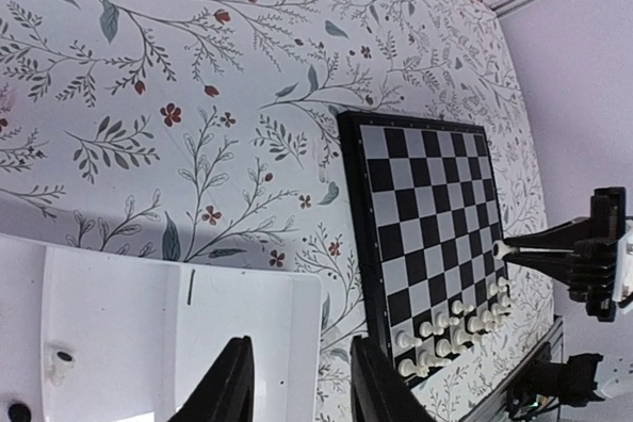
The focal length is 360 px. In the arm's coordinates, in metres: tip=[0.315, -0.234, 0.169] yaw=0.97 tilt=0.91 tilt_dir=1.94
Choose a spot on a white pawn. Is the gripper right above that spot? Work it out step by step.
White pawn: pixel (443, 349)
Where the gripper would land: (163, 298)
Error right in the image ~ 0.277 m
Error up in the image ~ -0.072 m
Image right, in the arm's axes = (cos(yaw), sin(yaw)) = (cos(0.97), sin(0.97)) = (0.565, 0.825)
Image up, in the arm's axes = (-sin(yaw), cos(yaw)) = (-0.825, 0.565)
Move = error right * image right + error up * image up = 0.277 * (0.565, 0.825) + (-0.072) * (-0.825, 0.565) = (0.216, 0.188) m
Target = tip + move = (0.315, -0.234) + (0.216, 0.188) = (0.531, -0.046) m
Distance to move = sqrt(0.216**2 + 0.188**2) = 0.286 m
Lined up (within 0.02 m)? 0.286 >= 0.02, so no
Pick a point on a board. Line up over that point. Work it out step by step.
Board: pixel (419, 174)
Where the gripper would land: (163, 298)
Error right in the image ~ 0.250 m
Error up in the image ~ 0.117 m
Image right, in the arm's axes = (cos(yaw), sin(yaw)) = (cos(0.97), sin(0.97)) = (0.565, 0.825)
Image up, in the arm's axes = (-sin(yaw), cos(yaw)) = (-0.825, 0.565)
Move = error right * image right + error up * image up = 0.250 * (0.565, 0.825) + 0.117 * (-0.825, 0.565) = (0.045, 0.272) m
Target = tip + move = (0.315, -0.234) + (0.045, 0.272) = (0.360, 0.038) m
Distance to move = sqrt(0.045**2 + 0.272**2) = 0.276 m
Lined up already (within 0.02 m)? 0.276 >= 0.02, so no
